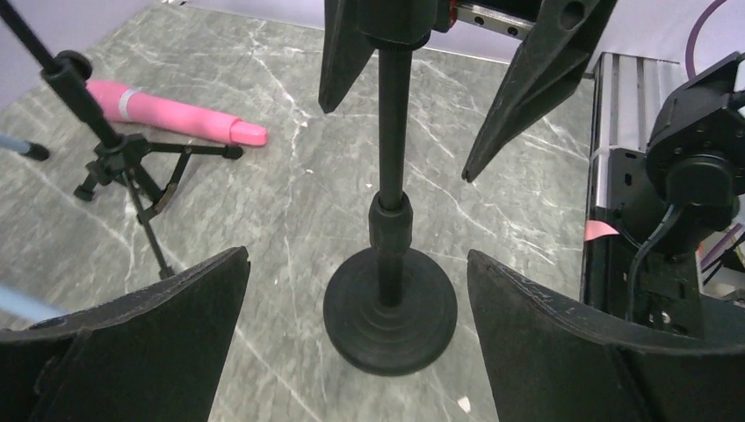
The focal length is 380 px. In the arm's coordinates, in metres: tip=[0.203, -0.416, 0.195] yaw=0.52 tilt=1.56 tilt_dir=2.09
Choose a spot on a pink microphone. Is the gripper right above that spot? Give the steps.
Pink microphone: pixel (130, 105)
Where the gripper would land: (372, 379)
Error right in the image ~ -0.278 m
Error up in the image ~ 0.281 m
Image right, in the arm's axes = (cos(yaw), sin(yaw)) = (cos(0.52), sin(0.52)) = (0.868, 0.497)
Image up, in the arm's axes = (-sin(yaw), cos(yaw)) = (-0.497, 0.868)
Move = error right * image right + error up * image up = -0.278 * (0.868, 0.497) + 0.281 * (-0.497, 0.868) = (-0.381, 0.106) m
Target = tip + move = (0.203, -0.416) + (-0.381, 0.106) = (-0.178, -0.310) m
Distance to move = sqrt((-0.381)**2 + 0.106**2) = 0.395 m
Lined up (within 0.02 m)? 0.395 >= 0.02, so no
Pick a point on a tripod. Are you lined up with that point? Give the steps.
Tripod: pixel (119, 149)
Where the gripper would land: (372, 379)
Error right in the image ~ -0.203 m
Error up in the image ~ 0.147 m
Image right, in the arm's axes = (cos(yaw), sin(yaw)) = (cos(0.52), sin(0.52)) = (0.868, 0.497)
Image up, in the arm's axes = (-sin(yaw), cos(yaw)) = (-0.497, 0.868)
Move = error right * image right + error up * image up = -0.203 * (0.868, 0.497) + 0.147 * (-0.497, 0.868) = (-0.249, 0.027) m
Target = tip + move = (0.203, -0.416) + (-0.249, 0.027) = (-0.046, -0.389) m
Distance to move = sqrt((-0.249)**2 + 0.027**2) = 0.250 m
Lined up (within 0.02 m)? 0.250 >= 0.02, so no
